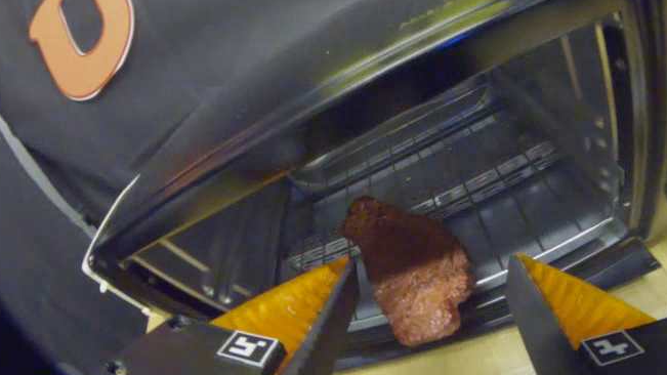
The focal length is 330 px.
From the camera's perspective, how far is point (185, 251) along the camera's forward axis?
201mm

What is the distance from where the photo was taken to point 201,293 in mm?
192

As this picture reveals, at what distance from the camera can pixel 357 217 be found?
0.700ft

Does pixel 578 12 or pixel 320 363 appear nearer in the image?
pixel 578 12

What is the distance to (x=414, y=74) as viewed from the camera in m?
0.08

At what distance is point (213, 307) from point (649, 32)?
0.27m

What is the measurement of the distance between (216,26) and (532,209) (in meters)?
0.52

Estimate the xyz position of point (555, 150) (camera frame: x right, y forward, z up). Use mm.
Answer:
(152, 190, 26)

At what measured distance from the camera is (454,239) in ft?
0.54

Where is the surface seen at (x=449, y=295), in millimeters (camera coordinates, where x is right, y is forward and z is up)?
(51, 144, -61)

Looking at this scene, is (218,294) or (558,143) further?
(218,294)

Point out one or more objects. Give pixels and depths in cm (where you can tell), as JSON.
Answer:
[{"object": "wire rack", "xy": [478, 176]}, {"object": "black metal toaster oven", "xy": [489, 98], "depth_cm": 27.7}]

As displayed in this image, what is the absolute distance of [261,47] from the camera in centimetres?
46.6

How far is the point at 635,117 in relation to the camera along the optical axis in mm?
85

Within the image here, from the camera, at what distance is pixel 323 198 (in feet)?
1.03

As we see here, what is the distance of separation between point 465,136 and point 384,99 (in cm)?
20.4

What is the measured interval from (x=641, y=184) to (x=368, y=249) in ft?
0.50

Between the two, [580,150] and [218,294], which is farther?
[218,294]
